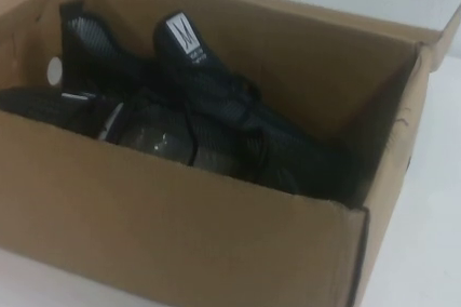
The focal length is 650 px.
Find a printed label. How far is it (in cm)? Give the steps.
Position in the image: (178, 25)
Edge pixels: (173, 16), (194, 50)
Apparent size = sqrt((194 - 173)^2 + (50 - 16)^2) = 40 px
Real size: about 3.2 cm
Depth = focal length * real size / apparent size = 650 * 3.2 / 40 = 52.0 cm
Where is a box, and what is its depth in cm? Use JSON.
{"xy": [272, 265], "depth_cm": 35.8}
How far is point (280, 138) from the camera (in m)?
0.483
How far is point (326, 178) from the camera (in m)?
0.472
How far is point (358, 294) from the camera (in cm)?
37.5
